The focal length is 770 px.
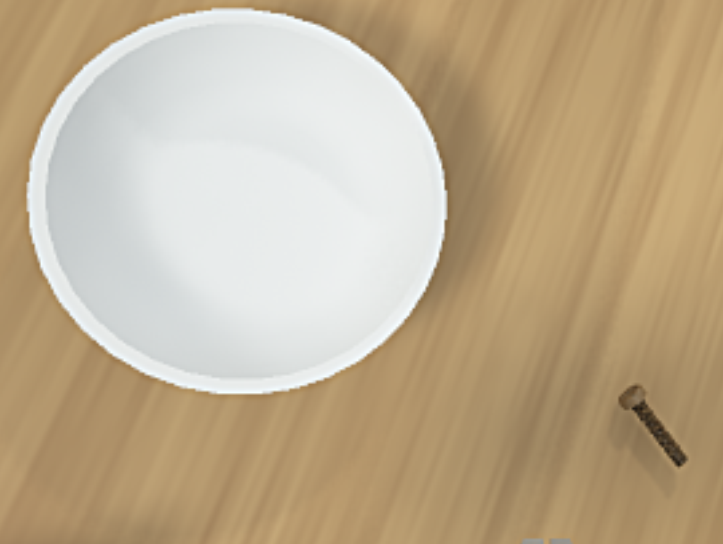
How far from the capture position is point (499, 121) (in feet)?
0.66

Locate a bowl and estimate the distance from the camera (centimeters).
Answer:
(236, 202), 18.9 centimeters

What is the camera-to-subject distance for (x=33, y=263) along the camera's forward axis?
0.19 m

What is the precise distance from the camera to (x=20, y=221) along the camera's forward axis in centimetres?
18.9

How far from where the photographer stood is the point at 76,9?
0.19m

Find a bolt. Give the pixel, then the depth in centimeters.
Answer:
(652,422), 18.9 centimeters

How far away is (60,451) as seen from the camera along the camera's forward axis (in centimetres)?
18.5
